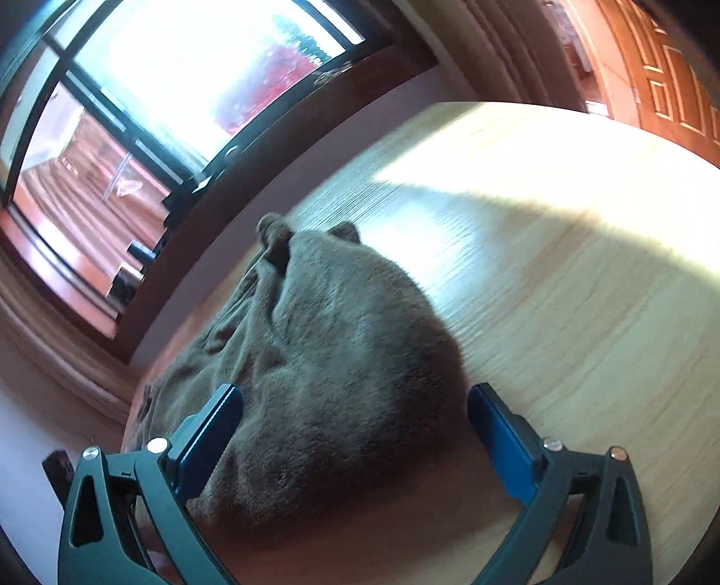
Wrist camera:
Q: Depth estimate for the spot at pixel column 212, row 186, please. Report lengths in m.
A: 0.576 meters
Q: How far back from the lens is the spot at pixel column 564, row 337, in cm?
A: 9.8 centimeters
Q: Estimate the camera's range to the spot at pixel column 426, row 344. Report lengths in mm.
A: 98 millimeters
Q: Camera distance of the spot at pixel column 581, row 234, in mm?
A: 115 millimeters
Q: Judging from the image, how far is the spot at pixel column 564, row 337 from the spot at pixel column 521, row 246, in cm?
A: 6.5 centimeters
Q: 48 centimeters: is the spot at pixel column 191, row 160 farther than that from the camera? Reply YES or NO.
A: YES
